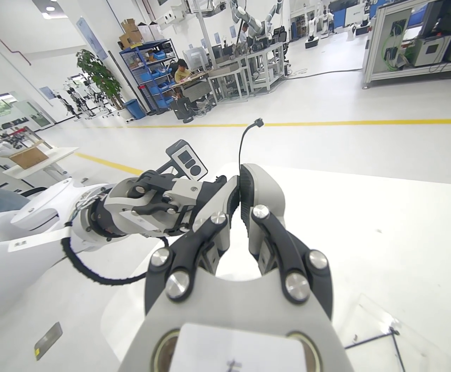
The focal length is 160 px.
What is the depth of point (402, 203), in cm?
37.4
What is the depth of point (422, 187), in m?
0.388
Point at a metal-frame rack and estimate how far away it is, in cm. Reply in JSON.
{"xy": [148, 61], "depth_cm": 422.3}
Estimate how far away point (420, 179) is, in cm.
112.0
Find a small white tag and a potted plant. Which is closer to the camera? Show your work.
Small white tag: pixel (204, 348), depth ~ 4.3 cm
Potted plant: pixel (88, 62), depth ~ 402.3 cm
Compare the depths: 4.3 < 402.3
Answer: small white tag
